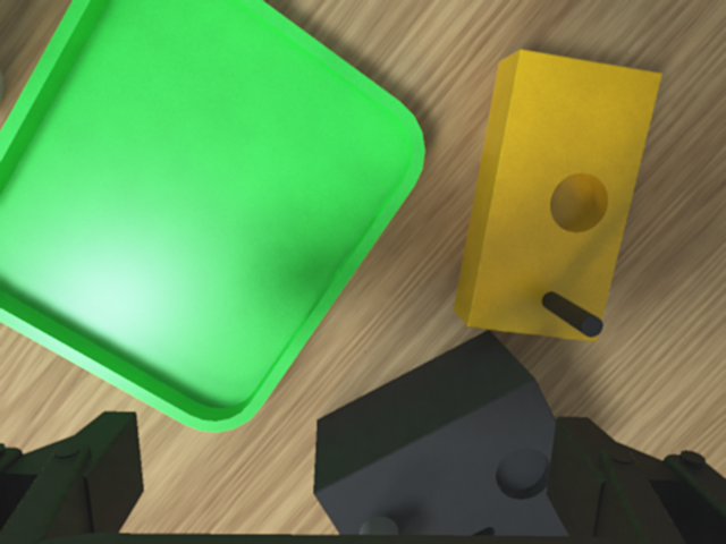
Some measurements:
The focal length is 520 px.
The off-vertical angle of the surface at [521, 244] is 90 degrees.
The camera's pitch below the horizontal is 77 degrees.
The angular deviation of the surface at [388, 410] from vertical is 0 degrees.
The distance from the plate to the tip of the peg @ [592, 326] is 1.2 inches.
